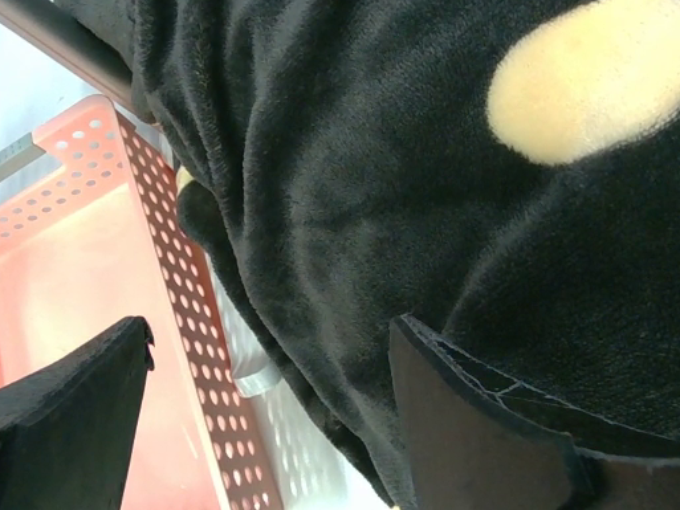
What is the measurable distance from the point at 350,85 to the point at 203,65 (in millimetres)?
59

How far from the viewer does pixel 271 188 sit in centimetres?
20.8

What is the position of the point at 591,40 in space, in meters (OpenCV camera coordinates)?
(0.058, -0.050, 0.142)

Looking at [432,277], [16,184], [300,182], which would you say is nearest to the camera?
[432,277]

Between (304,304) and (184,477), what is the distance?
0.644 feet

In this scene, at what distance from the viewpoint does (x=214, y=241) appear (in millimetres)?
296

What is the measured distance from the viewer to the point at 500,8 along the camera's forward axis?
154mm

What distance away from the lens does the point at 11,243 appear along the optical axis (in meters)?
0.438

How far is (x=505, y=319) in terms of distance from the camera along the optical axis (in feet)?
0.505

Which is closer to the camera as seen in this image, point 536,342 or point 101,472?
point 101,472

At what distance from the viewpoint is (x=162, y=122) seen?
23.5 cm

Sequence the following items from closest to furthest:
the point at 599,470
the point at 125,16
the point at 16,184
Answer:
1. the point at 599,470
2. the point at 125,16
3. the point at 16,184

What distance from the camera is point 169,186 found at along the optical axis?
1.179 feet

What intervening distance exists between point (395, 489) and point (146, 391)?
0.213 meters

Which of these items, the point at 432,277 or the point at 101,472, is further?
the point at 432,277

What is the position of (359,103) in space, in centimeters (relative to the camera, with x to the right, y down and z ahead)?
(0.6, -4.6, 17.8)

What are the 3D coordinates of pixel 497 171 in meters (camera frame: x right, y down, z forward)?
(0.040, -0.022, 0.155)

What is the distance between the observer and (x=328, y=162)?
7.47 inches

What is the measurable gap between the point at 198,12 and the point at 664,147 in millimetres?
152

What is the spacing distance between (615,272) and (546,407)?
0.061 metres

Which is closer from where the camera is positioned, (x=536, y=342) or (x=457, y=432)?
(x=457, y=432)

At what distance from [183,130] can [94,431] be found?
0.149 metres

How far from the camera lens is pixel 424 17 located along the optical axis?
6.47 inches
